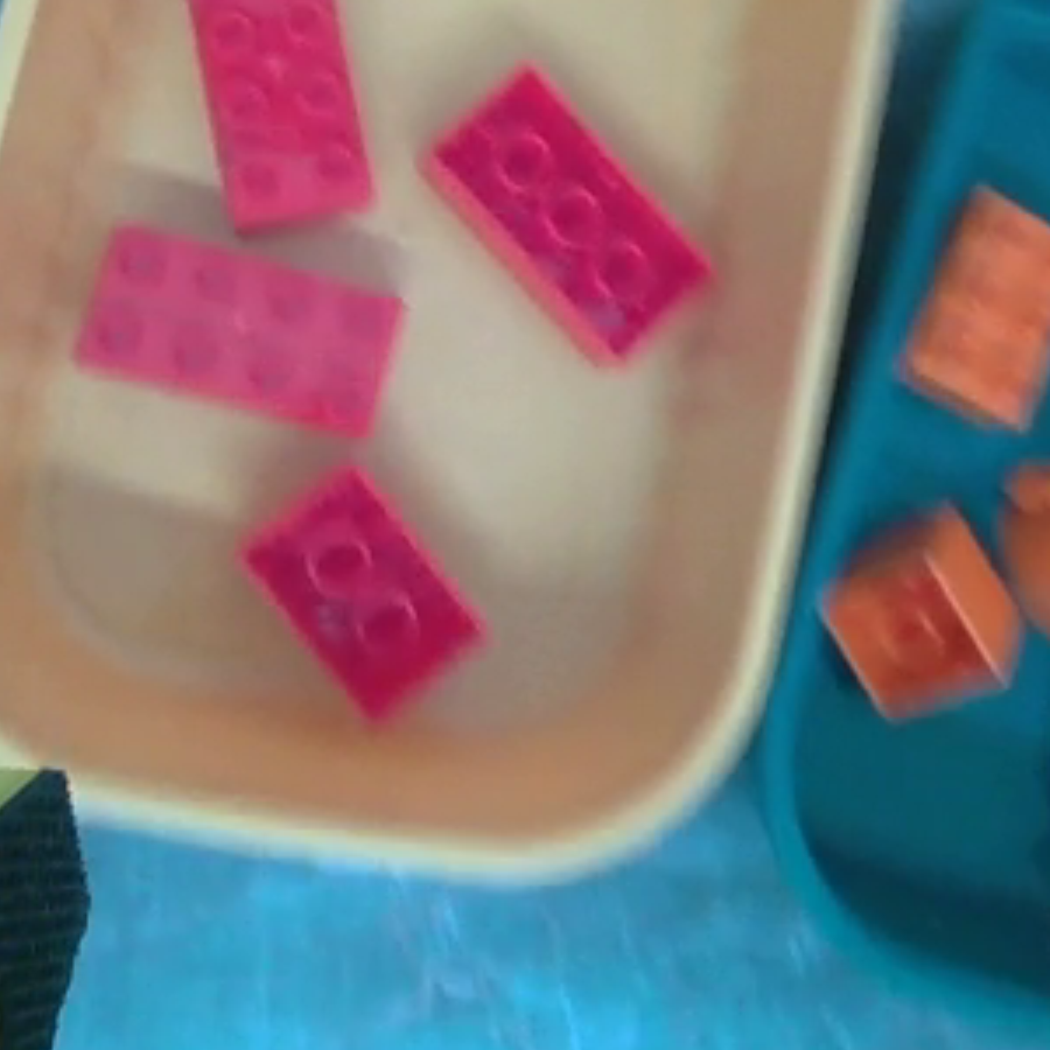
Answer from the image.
Q1. After rotating the frame by 180°, which direction from the orange lego @ <1009, 288>, right or left, would you look to find the small red studded plastic brick @ <355, 586>?
a: right
b: left
A1. a

Q2. Mirror this picture across its vertical midline: is the red lego @ <264, 1> now right or left of centre?
a: left
b: right
A2. b

Q3. Were this image turned on its side clockwise, would the orange lego @ <1009, 288> be shown above or below the small red studded plastic brick @ <355, 586>?
a: below
b: above
A3. a

Q4. A horizontal line sweeps down the photo from the top edge. Which of the small red studded plastic brick @ <355, 586> or the red lego @ <264, 1> does it touch first?
a: the red lego
b: the small red studded plastic brick
A4. a

Q5. Which side edge, right or left, would the red lego @ <264, 1> leave the frame through if it took the longest horizontal path out?
a: right
b: left
A5. a

